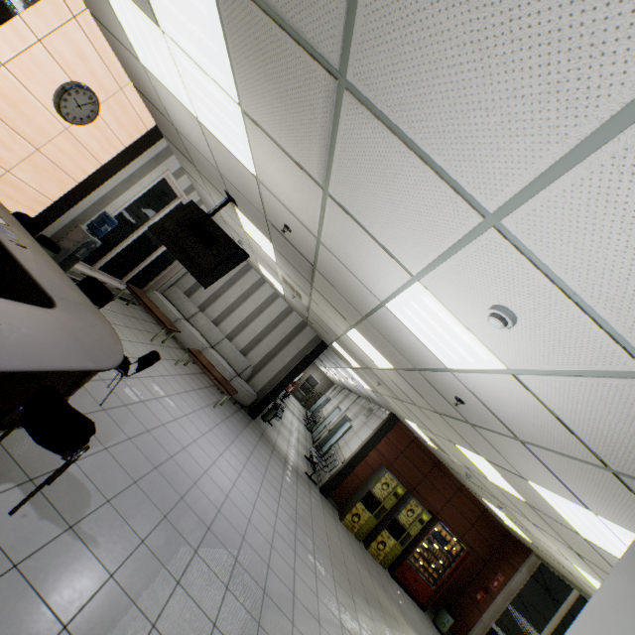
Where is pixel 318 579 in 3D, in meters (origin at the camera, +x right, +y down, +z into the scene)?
(0.02, 4.31, 5.21)

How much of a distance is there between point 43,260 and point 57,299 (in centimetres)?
95

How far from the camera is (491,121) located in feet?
3.79

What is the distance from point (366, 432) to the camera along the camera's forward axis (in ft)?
35.3

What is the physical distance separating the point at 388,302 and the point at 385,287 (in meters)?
0.31

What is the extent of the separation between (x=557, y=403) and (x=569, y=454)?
2.77 ft

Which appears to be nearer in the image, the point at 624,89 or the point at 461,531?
the point at 624,89

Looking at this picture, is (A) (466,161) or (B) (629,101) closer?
(B) (629,101)

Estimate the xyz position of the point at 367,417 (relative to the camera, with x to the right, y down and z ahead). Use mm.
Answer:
(1901, 3783, 12047)

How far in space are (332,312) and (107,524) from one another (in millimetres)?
4169

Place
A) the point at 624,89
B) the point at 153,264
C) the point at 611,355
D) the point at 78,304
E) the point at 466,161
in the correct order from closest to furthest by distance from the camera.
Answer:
the point at 624,89
the point at 466,161
the point at 611,355
the point at 78,304
the point at 153,264

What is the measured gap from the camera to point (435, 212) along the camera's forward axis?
5.73 ft

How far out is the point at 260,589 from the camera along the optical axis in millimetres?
3820

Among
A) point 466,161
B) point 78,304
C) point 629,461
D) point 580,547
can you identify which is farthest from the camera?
point 580,547

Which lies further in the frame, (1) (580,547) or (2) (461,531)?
(2) (461,531)

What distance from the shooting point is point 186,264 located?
15.9ft

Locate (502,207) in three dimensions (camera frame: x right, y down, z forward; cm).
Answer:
(82, -49, 141)

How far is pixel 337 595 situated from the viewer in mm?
5320

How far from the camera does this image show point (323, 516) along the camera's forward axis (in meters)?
8.07

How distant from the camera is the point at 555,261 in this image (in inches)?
54.5

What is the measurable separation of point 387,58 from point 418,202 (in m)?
0.71

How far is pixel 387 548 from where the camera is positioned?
881 centimetres

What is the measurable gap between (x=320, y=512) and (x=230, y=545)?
4760 millimetres
